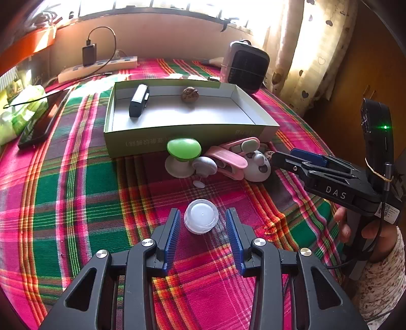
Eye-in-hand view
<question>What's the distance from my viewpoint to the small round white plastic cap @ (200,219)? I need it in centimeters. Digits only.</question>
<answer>11.9</answer>
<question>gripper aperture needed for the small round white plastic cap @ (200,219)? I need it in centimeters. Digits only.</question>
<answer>2.7</answer>
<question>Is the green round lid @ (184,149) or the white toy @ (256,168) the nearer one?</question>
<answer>green round lid</answer>
